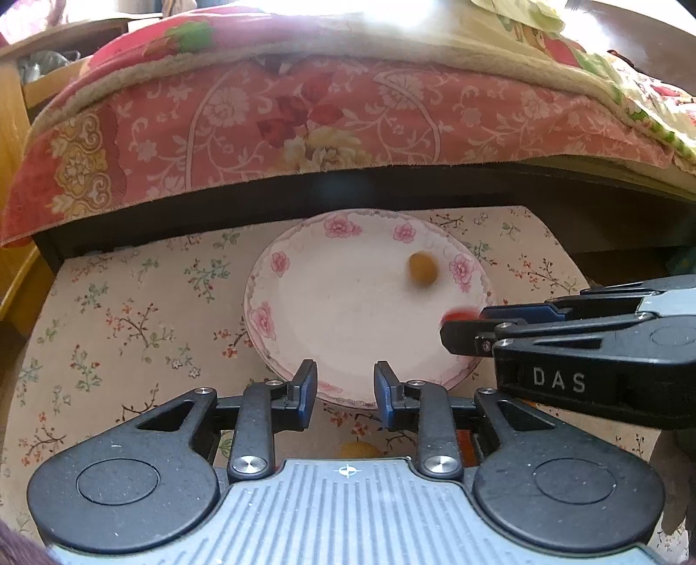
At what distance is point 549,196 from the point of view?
1.181ft

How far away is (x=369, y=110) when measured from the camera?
0.272 metres

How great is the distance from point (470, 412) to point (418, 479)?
43mm

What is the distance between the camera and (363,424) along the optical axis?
19.7cm

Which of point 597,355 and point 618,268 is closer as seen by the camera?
point 597,355

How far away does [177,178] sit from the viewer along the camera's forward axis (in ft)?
0.883

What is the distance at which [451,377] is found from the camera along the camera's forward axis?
186 millimetres

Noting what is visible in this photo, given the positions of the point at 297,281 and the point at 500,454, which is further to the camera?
the point at 297,281

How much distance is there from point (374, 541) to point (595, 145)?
1.609 feet

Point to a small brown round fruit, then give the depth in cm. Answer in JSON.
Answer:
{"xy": [422, 268], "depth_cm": 25.7}

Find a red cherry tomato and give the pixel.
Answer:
[459, 314]

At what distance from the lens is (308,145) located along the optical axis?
0.279 metres

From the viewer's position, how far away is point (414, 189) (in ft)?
1.069

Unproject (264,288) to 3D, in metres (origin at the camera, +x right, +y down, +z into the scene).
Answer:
(-0.061, -0.004, 0.236)

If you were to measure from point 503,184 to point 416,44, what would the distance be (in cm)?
18.8

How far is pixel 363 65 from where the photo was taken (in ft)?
0.813

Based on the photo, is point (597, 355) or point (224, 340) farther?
point (224, 340)

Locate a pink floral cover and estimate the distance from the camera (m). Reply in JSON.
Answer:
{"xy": [305, 113], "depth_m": 0.264}

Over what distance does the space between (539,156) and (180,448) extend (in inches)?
16.83

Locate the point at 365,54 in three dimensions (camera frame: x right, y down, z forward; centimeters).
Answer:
(1.7, -22.1, 24.0)
